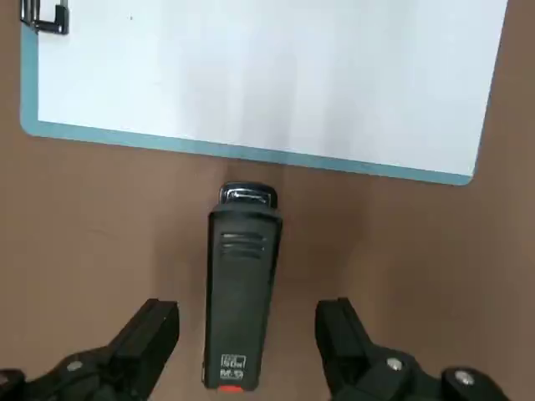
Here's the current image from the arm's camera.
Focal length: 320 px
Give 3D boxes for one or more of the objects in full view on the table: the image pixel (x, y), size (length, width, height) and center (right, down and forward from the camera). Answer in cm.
1. black stapler: [245, 225]; [11.7, 3.5, 7.5]; [-1.7, 5.0, 19.1] cm

